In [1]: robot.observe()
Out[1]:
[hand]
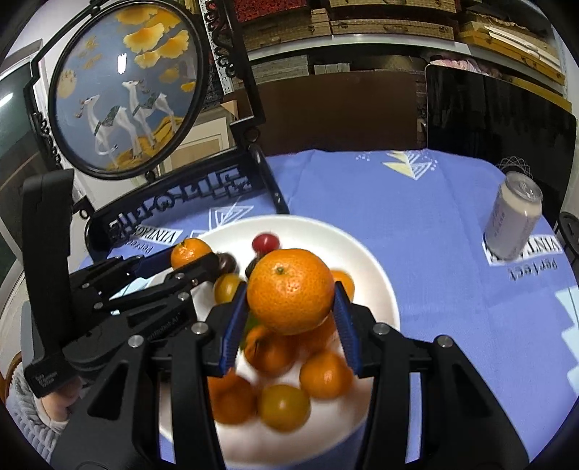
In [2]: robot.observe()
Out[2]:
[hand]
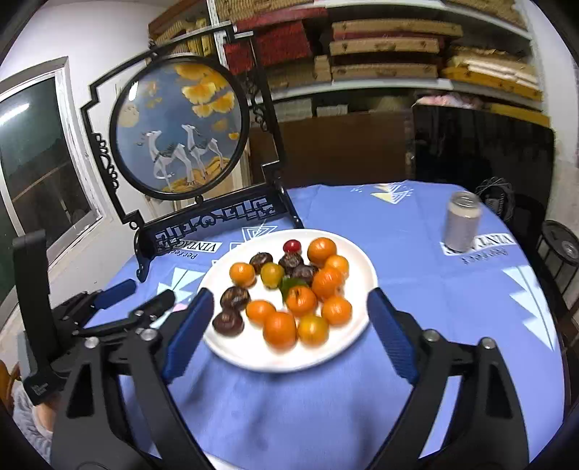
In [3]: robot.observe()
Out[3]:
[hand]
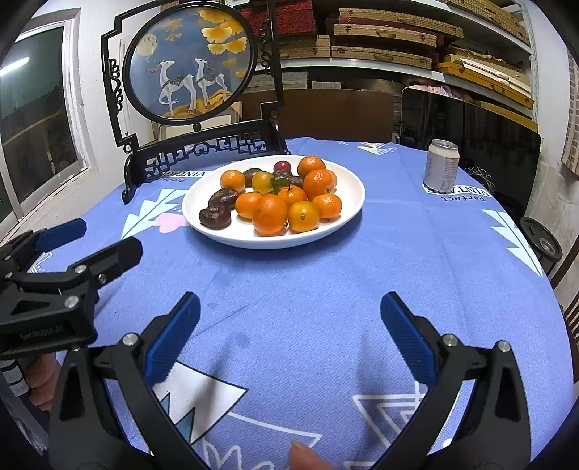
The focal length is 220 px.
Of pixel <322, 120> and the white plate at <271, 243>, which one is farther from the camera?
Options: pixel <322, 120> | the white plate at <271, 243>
pixel <322, 120>
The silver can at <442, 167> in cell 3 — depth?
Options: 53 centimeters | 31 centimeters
31 centimeters
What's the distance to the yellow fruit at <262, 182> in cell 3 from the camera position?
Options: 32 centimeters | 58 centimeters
32 centimeters
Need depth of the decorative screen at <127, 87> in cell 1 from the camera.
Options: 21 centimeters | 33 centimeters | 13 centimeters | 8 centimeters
21 centimeters
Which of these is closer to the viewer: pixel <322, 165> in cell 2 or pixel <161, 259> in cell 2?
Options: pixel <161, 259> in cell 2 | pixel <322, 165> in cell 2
pixel <161, 259> in cell 2
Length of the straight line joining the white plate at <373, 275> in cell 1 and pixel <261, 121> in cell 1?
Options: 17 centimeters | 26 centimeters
26 centimeters
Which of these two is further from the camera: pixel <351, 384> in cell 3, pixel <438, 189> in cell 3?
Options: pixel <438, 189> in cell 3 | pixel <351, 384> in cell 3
pixel <438, 189> in cell 3
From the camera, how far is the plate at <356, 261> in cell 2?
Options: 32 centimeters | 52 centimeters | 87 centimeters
32 centimeters
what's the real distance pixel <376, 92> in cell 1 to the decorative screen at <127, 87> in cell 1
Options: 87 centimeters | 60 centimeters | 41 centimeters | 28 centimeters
87 centimeters
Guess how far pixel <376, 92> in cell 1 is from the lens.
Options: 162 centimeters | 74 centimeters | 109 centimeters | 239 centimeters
74 centimeters
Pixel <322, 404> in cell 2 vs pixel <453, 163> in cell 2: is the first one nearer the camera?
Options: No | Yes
Yes
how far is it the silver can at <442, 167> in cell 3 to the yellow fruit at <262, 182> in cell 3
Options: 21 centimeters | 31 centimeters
31 centimeters
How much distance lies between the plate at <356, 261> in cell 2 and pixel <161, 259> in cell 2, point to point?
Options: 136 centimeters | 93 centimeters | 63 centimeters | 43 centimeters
43 centimeters
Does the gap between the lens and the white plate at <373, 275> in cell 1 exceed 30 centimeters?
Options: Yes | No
No
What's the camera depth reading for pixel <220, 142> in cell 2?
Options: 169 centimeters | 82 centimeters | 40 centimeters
40 centimeters
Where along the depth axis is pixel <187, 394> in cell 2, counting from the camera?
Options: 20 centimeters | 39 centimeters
20 centimeters
